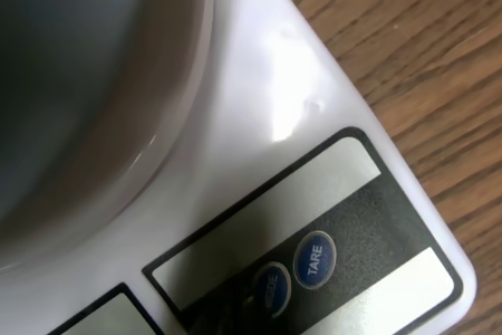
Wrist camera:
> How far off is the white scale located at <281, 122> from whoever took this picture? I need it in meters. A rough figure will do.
0.09 meters.
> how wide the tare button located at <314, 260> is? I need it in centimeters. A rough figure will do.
1 centimeter.
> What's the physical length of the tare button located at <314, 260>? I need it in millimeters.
15 millimeters.
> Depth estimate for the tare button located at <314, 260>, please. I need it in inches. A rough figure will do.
4 inches.
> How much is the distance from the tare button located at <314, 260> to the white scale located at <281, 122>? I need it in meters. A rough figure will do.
0.04 meters.
